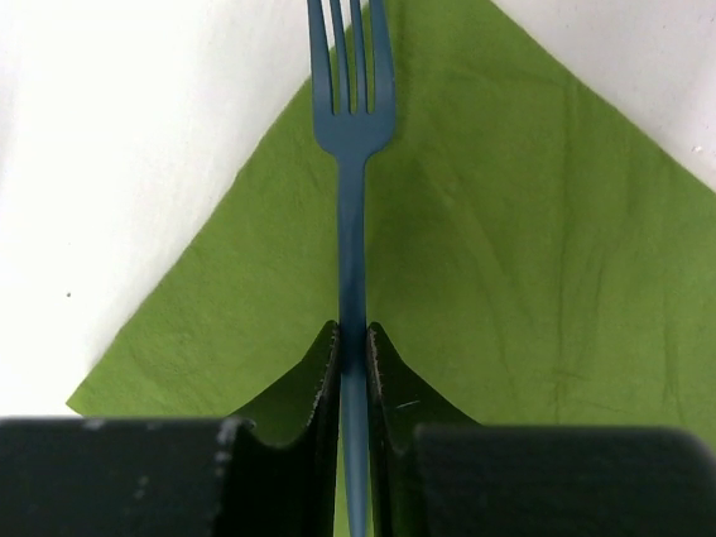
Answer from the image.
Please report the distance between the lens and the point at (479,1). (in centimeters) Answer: 14.8
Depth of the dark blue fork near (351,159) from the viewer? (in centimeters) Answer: 14.0
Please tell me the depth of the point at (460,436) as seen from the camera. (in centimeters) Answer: 3.7
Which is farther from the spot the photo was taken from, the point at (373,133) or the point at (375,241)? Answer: point at (375,241)
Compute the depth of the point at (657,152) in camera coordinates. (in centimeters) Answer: 14.3
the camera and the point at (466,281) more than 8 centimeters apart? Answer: yes
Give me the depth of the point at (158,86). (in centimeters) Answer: 17.4
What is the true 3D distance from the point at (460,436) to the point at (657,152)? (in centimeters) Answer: 14.0
